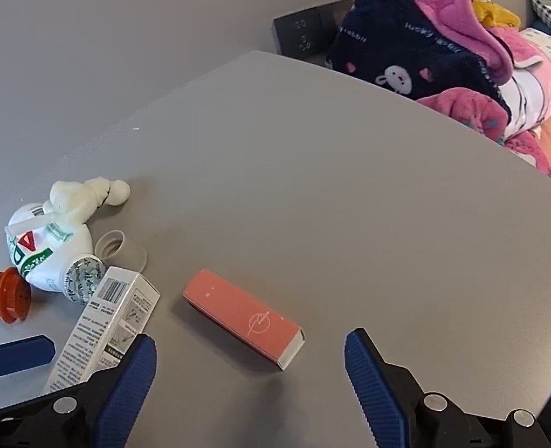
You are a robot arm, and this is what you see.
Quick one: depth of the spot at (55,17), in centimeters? 26.7 centimeters.
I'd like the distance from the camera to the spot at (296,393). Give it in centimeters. 14.1 centimeters.
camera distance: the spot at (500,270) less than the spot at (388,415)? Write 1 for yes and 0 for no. 0
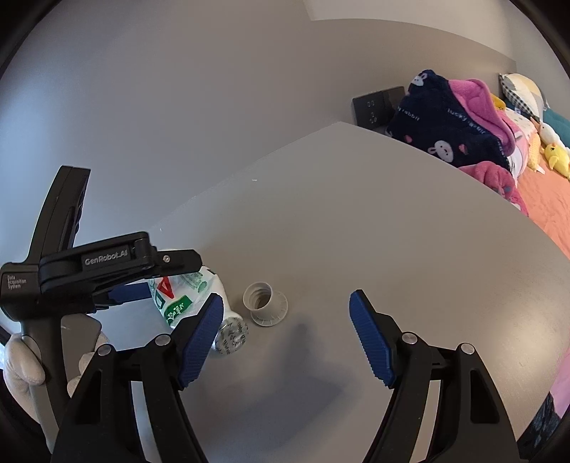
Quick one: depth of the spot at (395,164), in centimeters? 24.6 centimeters.
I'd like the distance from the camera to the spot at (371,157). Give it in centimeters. 27.0 centimeters.
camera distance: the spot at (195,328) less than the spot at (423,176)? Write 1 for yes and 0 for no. 1
